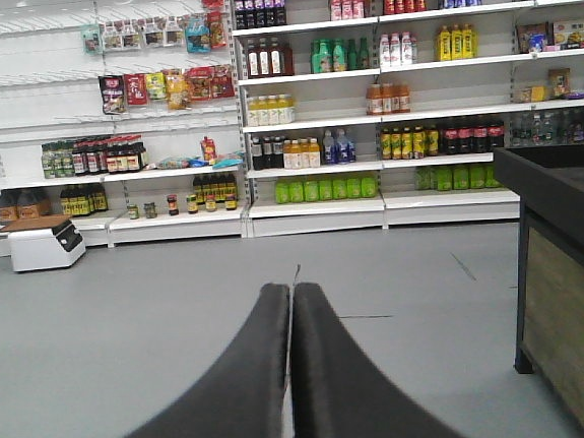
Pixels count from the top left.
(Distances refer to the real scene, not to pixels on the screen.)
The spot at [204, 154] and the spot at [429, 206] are 156 centimetres apart.
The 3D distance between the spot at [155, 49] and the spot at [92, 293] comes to 172 centimetres.
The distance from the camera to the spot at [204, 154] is 351 centimetres.
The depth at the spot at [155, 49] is 336 centimetres.
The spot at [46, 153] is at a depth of 337 centimetres.
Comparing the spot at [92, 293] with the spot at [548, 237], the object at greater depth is the spot at [92, 293].
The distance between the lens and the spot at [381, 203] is 325 centimetres.
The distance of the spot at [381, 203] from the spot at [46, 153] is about 225 centimetres.
